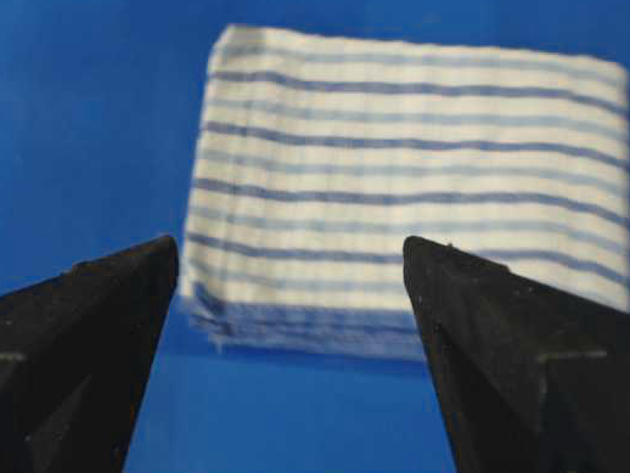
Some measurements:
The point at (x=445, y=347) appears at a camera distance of 131 mm.
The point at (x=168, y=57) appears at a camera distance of 376 mm.
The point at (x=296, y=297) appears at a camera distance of 317 mm.
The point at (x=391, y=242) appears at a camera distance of 323 mm.
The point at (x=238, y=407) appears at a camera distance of 311 mm.
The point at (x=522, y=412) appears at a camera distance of 93 mm.
